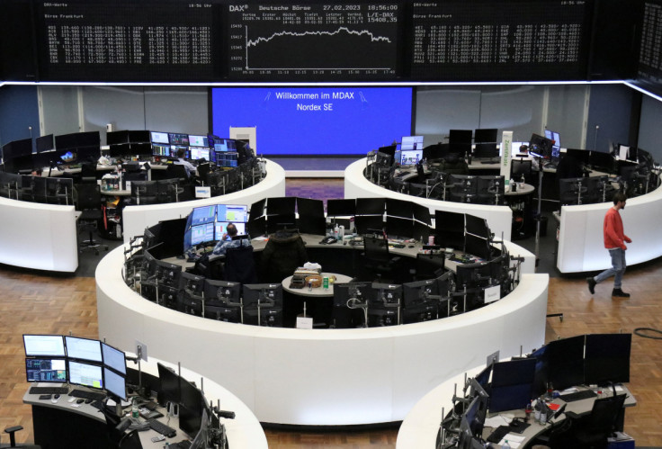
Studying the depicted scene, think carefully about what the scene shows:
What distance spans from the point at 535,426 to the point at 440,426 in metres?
0.96

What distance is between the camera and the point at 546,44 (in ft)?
53.7

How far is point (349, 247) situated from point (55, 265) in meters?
4.11

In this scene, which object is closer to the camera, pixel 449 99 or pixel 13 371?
pixel 13 371

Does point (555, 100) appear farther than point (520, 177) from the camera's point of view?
Yes

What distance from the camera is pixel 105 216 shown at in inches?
542

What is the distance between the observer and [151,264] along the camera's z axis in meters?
9.27

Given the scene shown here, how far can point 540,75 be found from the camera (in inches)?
653

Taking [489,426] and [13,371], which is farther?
[13,371]

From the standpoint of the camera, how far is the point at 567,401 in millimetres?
7465

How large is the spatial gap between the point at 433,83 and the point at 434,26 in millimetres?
1002

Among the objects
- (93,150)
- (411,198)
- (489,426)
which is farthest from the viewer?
(93,150)

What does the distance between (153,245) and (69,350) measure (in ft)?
9.18

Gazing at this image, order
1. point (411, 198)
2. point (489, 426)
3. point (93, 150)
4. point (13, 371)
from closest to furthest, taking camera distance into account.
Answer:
point (489, 426)
point (13, 371)
point (411, 198)
point (93, 150)

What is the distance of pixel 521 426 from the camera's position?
23.3ft

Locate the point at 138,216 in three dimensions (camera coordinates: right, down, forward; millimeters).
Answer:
(-2605, -109, 12469)

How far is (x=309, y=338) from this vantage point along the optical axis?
26.3ft

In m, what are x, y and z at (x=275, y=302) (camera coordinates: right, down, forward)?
(-0.51, 0.72, 8.51)

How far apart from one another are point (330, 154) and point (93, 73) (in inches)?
190

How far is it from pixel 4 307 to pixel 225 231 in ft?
9.49

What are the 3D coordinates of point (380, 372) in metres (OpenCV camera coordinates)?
(0.43, 1.32, 8.19)

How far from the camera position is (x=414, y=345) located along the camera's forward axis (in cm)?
821

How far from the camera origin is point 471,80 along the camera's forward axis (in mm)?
16609
